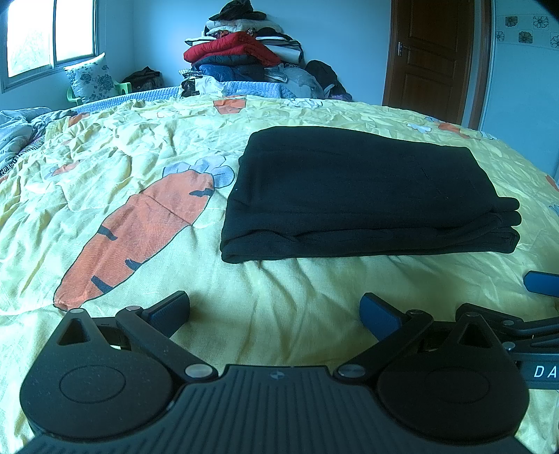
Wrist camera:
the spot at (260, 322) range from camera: 13.2 centimeters
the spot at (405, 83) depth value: 187.3 centimeters
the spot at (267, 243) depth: 16.3 centimeters
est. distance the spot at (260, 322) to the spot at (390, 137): 38.6 centimeters
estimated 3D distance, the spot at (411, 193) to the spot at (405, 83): 238.6 centimeters
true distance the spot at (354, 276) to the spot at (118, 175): 28.1 centimeters
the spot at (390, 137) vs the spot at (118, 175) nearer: The spot at (118, 175)
